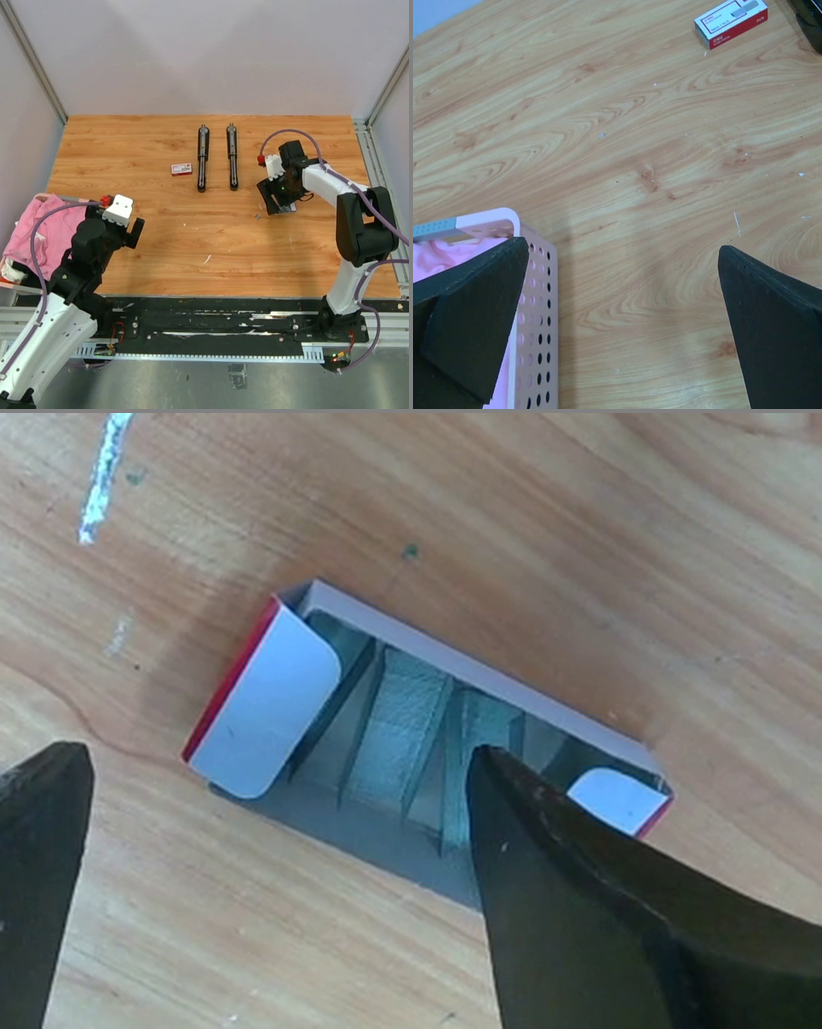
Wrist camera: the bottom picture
The camera sees the thin strip seen at (108, 468) at a depth of 14.6cm.
The remaining forward travel before the fingers are even with the opened red-and-white box seen at (444, 754) is 0.7cm.
I need to move sideways to line up with the thin strip seen at (108, 468), and the move is 2.7cm left.
